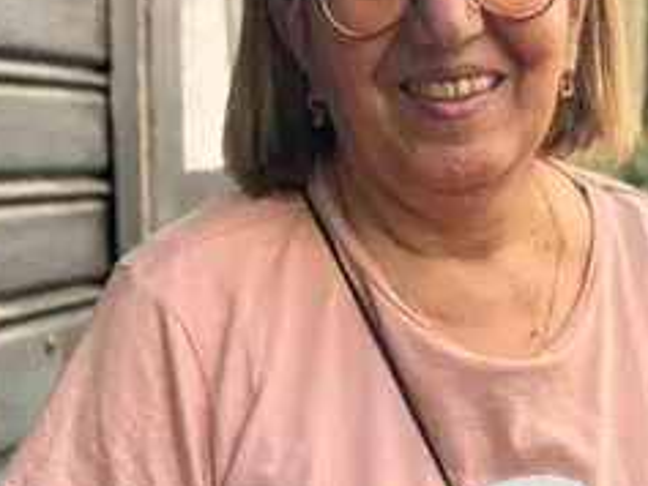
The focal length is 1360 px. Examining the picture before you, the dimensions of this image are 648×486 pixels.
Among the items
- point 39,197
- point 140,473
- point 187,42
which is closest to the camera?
point 140,473

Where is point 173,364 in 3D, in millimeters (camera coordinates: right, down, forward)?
(-139, 114, 1308)

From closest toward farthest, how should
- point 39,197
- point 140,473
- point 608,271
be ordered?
1. point 140,473
2. point 608,271
3. point 39,197

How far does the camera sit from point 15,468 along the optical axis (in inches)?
51.0

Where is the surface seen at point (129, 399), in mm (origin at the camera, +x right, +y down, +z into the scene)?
(-178, 145, 1300)

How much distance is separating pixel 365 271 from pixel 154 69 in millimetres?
1306

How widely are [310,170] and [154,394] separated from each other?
36cm

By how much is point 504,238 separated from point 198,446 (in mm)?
432

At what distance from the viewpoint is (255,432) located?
1312mm

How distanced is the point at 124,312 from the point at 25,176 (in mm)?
998

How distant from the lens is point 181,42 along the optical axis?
9.08ft

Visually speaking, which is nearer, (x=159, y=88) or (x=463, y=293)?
(x=463, y=293)

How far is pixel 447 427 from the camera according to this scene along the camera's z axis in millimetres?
1364

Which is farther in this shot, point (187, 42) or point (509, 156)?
point (187, 42)

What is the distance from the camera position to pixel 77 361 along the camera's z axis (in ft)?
4.36

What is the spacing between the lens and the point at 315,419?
1.33 meters

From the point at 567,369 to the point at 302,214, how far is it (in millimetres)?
330

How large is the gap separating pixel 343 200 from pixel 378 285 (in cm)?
14

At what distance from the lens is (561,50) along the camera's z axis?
146cm

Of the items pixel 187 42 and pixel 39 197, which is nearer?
pixel 39 197

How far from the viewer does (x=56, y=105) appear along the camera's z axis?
2.34 meters

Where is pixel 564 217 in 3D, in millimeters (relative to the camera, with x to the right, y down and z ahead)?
(284, -30, 1589)

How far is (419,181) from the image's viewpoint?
1.42m
